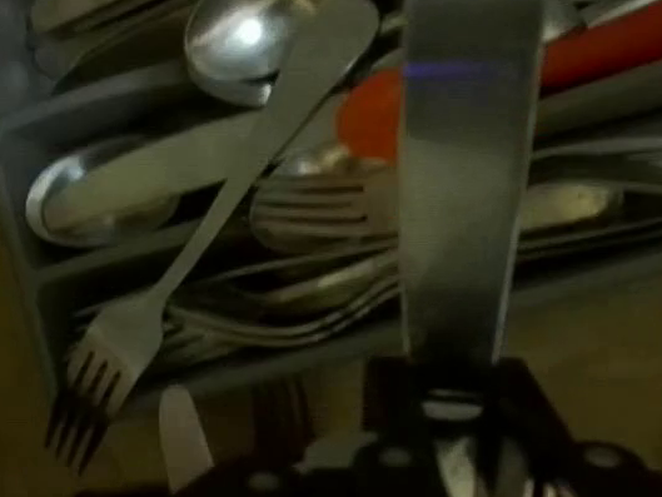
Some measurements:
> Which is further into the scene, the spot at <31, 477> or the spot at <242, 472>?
the spot at <31, 477>
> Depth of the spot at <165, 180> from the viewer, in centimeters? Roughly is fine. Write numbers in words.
thirty-six centimetres
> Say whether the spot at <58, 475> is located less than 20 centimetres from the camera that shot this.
no
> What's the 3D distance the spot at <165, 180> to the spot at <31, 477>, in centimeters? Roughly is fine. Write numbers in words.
sixteen centimetres
